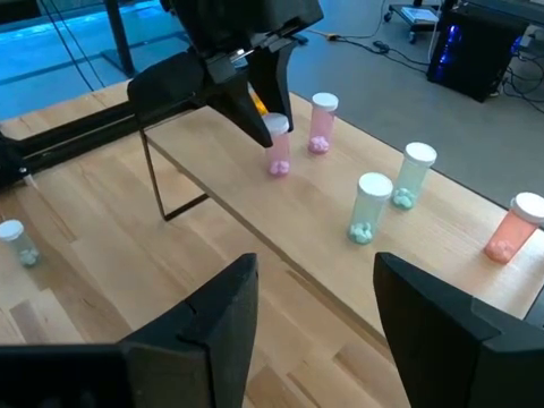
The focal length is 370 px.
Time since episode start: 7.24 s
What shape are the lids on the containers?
Round, like flat discs
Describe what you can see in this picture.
A wooden table holds several translucent colored containers with white lids, with another black robot gripper reaching toward one of them and your own black gripper fingers in the foreground.
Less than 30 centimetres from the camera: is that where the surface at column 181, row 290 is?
No
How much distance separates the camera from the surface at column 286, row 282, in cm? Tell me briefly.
46.4 centimetres.
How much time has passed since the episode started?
7.24 s
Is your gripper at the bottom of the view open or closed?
Open
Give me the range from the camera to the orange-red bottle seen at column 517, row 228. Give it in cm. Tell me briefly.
28.1 centimetres or so.
